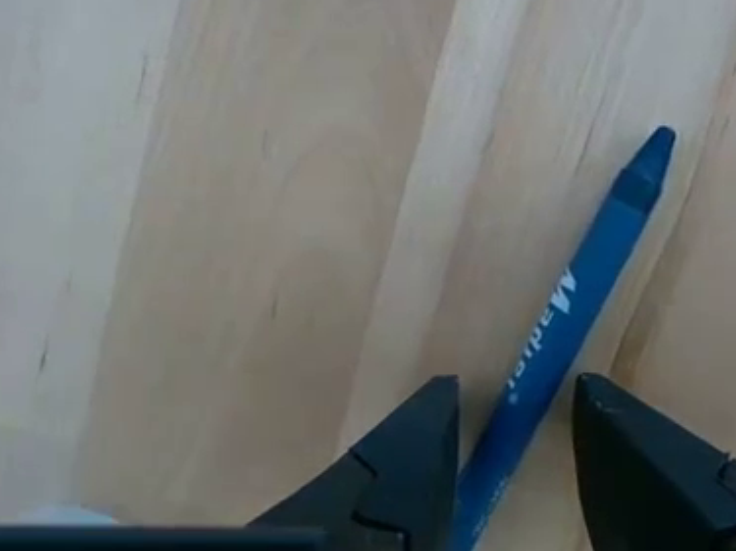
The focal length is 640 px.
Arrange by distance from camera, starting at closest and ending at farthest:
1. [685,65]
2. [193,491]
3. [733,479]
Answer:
[733,479] → [685,65] → [193,491]

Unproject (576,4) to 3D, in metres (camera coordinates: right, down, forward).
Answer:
(0.034, -0.044, 0.100)

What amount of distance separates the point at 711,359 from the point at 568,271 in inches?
1.13

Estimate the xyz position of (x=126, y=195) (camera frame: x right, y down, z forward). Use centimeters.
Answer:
(-4.1, -1.4, 11.8)

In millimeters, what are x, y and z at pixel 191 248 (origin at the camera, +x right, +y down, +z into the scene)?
(-30, -5, 116)

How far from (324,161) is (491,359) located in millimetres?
44

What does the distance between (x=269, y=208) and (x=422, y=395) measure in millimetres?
43

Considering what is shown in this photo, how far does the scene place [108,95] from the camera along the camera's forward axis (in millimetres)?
118

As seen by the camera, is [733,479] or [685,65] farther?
[685,65]

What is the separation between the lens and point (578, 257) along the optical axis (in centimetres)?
9.7

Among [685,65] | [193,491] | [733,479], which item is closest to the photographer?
[733,479]

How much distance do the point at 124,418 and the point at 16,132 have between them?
0.177ft

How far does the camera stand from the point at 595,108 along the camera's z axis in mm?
100

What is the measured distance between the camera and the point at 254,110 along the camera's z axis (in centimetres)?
11.3

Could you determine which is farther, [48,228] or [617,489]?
[48,228]

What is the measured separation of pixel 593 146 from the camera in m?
0.10

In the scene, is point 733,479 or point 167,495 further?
point 167,495

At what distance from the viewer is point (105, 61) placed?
0.12 meters

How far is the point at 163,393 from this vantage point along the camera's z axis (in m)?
0.12

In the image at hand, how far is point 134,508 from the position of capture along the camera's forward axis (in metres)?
0.12

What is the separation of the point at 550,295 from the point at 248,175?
5.5 cm

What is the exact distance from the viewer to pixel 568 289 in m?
0.10

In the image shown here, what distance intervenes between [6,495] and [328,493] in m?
0.09
